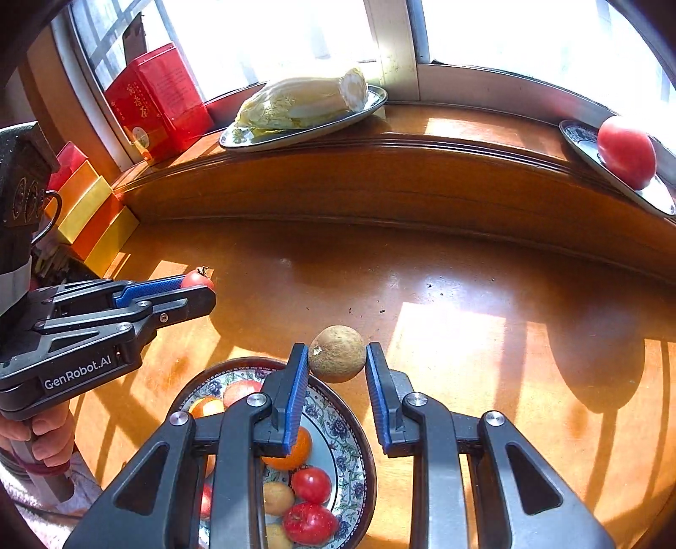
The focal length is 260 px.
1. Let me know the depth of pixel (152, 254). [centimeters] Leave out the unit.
34.2
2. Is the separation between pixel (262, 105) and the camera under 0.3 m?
Yes
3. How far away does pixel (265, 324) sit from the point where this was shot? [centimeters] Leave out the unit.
22.3
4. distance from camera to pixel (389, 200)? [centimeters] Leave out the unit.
23.3
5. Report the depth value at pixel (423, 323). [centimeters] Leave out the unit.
19.3
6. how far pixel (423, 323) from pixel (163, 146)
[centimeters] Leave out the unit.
44.3
